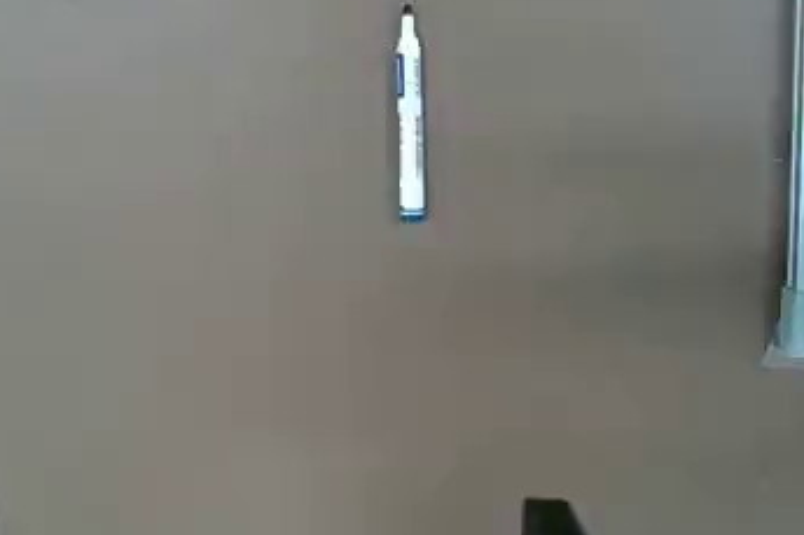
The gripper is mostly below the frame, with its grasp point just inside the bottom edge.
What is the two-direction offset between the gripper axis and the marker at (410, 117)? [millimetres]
Right by 64 mm and up by 60 mm
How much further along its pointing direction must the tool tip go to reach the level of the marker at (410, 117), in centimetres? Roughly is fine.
43 cm
